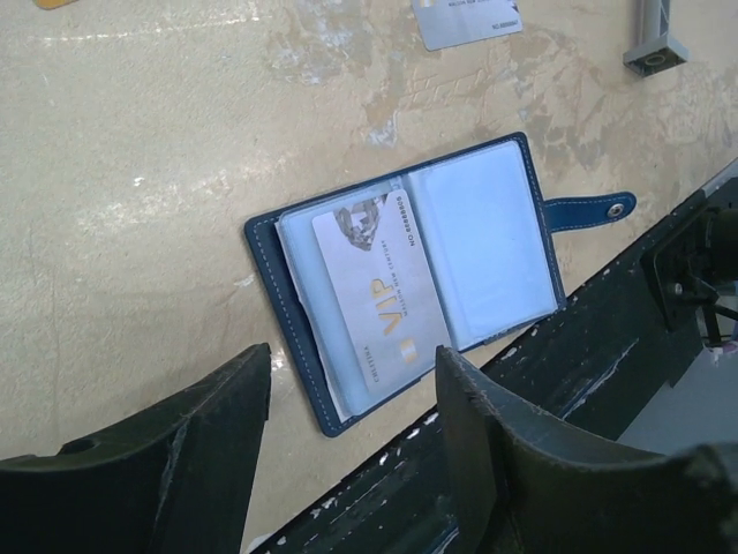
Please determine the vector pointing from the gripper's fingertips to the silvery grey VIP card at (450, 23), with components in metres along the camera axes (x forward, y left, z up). [0.100, -0.049, 0.168]
